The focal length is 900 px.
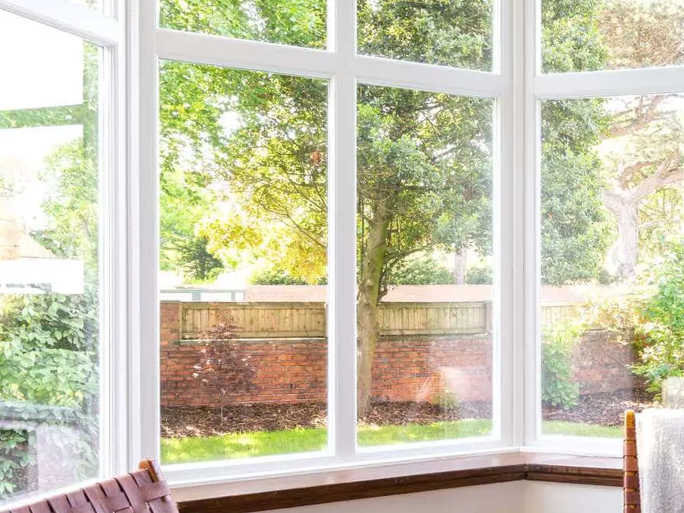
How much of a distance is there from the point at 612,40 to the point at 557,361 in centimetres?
120

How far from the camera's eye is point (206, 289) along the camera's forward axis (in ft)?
9.68

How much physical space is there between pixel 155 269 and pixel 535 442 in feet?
4.89

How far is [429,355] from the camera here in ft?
10.5

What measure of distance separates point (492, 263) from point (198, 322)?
1085 millimetres

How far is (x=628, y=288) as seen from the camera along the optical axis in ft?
10.2

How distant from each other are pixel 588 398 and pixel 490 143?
1020 mm

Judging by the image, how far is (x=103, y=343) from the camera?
2.77m

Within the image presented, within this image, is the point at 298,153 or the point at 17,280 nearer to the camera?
the point at 17,280

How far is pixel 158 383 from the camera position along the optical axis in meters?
2.88

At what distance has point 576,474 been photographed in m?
3.02

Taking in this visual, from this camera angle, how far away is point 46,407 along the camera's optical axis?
2.50m

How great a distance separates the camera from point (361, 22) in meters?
3.18

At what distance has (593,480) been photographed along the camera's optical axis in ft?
9.82

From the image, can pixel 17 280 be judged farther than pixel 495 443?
No

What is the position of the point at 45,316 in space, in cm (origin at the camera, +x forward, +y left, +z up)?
(252, 76, -16)

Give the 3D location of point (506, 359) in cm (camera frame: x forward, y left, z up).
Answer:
(328, -61, -38)

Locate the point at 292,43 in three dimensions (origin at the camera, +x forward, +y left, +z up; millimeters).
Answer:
(3087, 151, 706)

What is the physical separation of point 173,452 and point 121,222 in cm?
73

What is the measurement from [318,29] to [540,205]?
1011 millimetres
